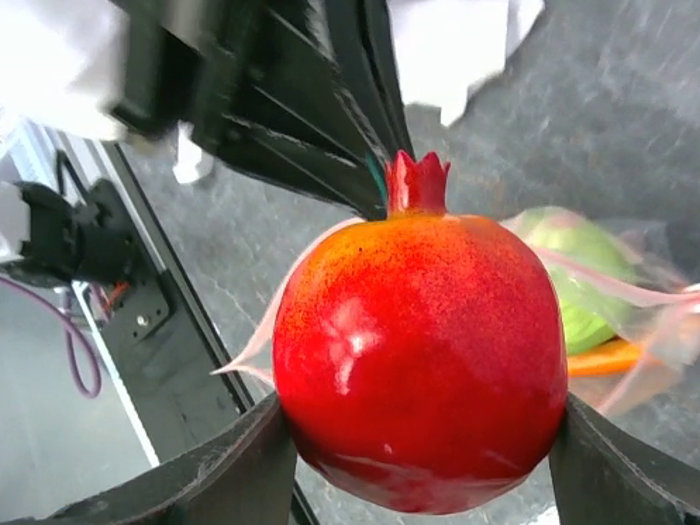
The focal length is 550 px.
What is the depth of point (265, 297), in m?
0.55
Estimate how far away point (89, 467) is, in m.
0.62
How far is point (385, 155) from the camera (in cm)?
18.1
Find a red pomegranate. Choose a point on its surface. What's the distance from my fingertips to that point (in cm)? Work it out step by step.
Where the fingertips would meet: at (425, 404), depth ≈ 14.9 cm
Red pomegranate: at (421, 358), depth ≈ 11.1 cm
Ahead = object depth - fingertip depth = 11.1 - 14.9 = -3.8 cm
Right of the fingertips ≈ 0.0 cm
Down from the fingertips ≈ -1.5 cm
Straight-line distance = √(ahead² + right² + down²) = √((-3.8)² + 0.0² + (-1.5)²) = 4.1 cm
